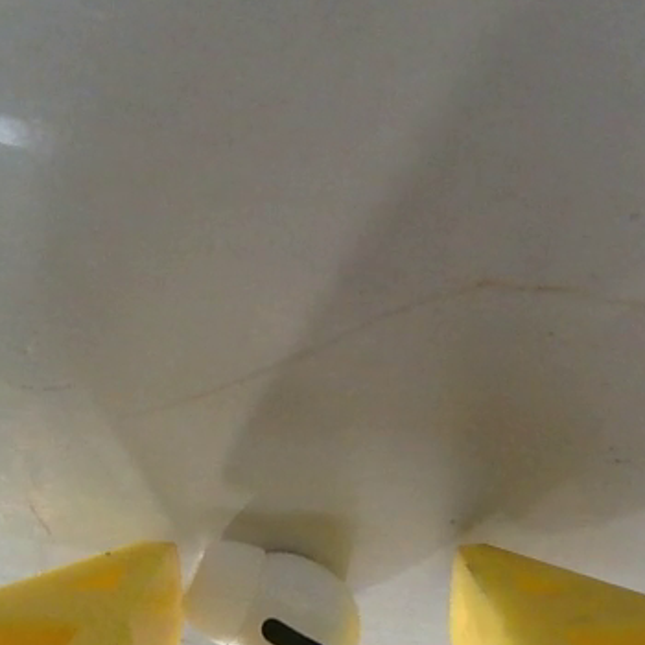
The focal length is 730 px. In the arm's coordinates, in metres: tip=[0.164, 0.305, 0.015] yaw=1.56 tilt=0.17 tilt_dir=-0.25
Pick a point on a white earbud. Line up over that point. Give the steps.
White earbud: at (279, 614)
Spot straight below the gripper: (316, 577)
Gap right in the image: about -0.004 m
Gap up in the image: about 0.003 m
Image right, in the arm's axes = (cos(yaw), sin(yaw)) = (cos(1.56), sin(1.56)) = (0.011, 1.000)
Image up, in the arm's axes = (-sin(yaw), cos(yaw)) = (-1.000, 0.011)
Move = gap right * image right + gap up * image up = -0.004 * (0.011, 1.000) + 0.003 * (-1.000, 0.011) = (-0.003, -0.004) m
Goal = tip + move = (0.164, 0.305) + (-0.003, -0.004) = (0.161, 0.301) m
Length of the move = sqrt((-0.003)^2 + (-0.004)^2) = 0.005 m
Lined up before the move (within 0.02 m)? 0.005 < 0.02, so yes
